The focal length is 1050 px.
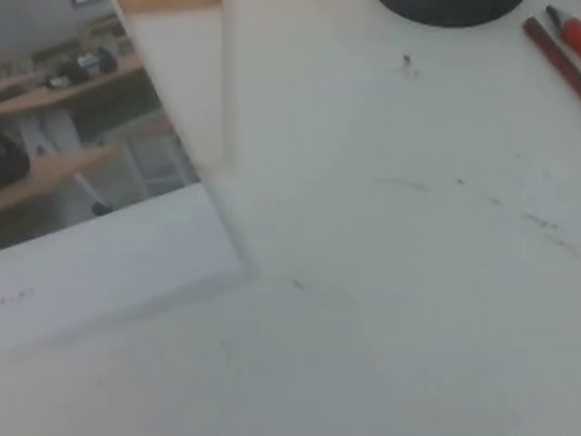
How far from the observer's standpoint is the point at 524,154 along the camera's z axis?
0.466 meters

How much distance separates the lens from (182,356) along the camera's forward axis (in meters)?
0.399

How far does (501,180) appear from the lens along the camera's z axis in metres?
0.456

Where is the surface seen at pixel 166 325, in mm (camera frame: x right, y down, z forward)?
(-48, 42, 409)

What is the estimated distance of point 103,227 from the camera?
0.443 metres

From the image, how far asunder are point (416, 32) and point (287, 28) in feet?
0.209

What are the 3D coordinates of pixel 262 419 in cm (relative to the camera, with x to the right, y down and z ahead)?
(-1.0, 7.4, 38.1)

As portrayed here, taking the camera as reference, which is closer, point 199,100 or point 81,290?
point 81,290

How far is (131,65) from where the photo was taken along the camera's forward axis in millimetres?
509

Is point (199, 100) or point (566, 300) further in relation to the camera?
point (199, 100)

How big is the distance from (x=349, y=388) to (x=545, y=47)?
210mm

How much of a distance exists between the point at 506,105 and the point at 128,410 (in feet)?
0.740

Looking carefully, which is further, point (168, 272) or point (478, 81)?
point (478, 81)

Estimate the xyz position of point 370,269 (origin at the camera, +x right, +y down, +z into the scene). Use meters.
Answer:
(0.033, 0.021, 0.425)

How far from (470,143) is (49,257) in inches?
7.45

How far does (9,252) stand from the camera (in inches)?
17.09

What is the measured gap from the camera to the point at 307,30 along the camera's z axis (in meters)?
0.525

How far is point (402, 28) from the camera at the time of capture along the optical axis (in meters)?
0.524

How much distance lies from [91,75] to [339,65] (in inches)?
4.63

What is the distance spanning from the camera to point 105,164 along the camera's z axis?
1.530ft

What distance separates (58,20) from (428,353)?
0.858 feet
